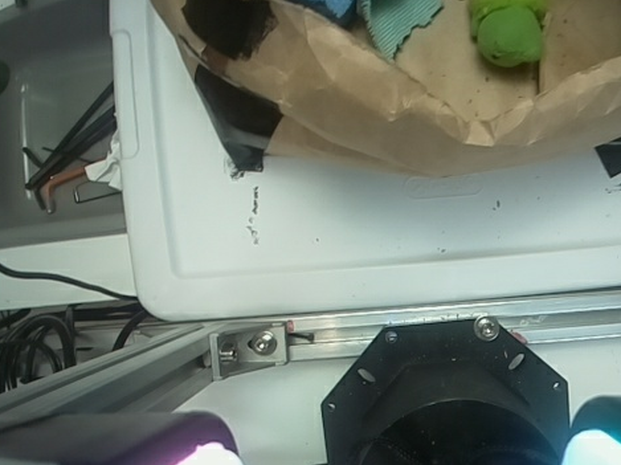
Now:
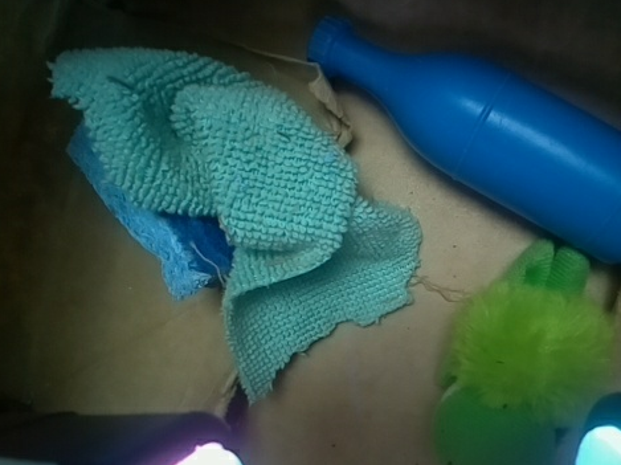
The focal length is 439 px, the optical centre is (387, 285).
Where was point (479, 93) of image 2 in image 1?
out of view
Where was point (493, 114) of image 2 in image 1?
out of view
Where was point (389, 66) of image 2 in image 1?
out of view
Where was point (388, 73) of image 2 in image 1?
out of view
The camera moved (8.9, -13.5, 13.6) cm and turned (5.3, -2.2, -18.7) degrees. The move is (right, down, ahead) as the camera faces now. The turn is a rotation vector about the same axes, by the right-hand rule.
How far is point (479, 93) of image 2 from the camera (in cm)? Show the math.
In image 1: out of view, so can't triangulate
Depth ≈ 11.3 cm
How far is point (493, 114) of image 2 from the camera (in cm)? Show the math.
In image 1: out of view, so can't triangulate
Depth ≈ 11.3 cm
